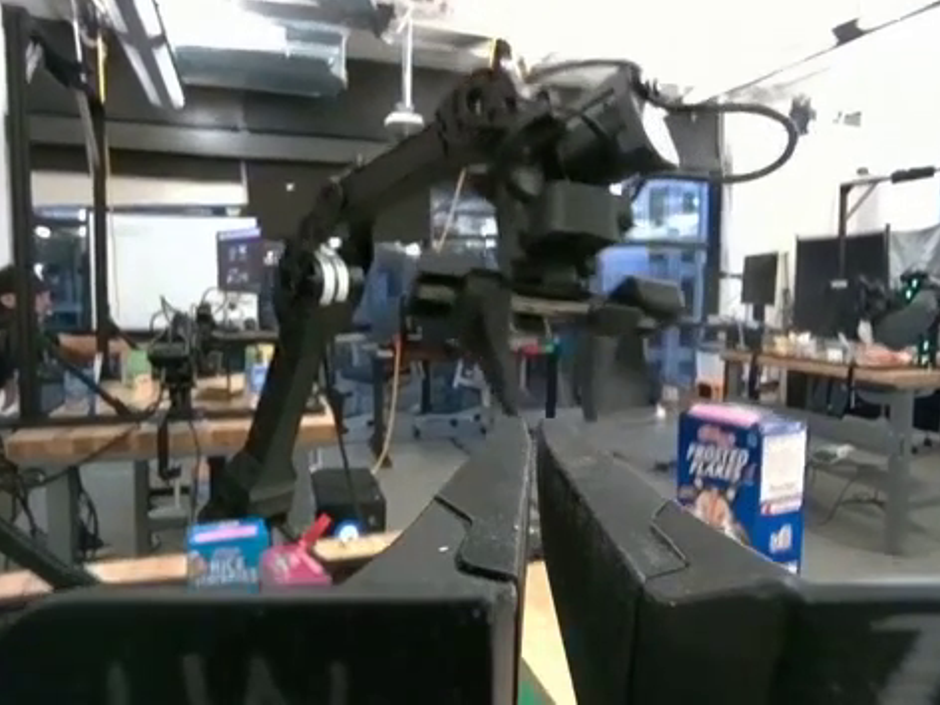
Please report the left/right offset of the pink Raisin Bran cereal box at column 739, row 449 from the gripper. Tell me briefly.

Approximately 15.1 cm to the right.

What is the projected distance from the fingertips to the pink Raisin Bran cereal box at column 739, row 449 along the approach direction? Tell me briefly.

Roughly 26.4 cm.

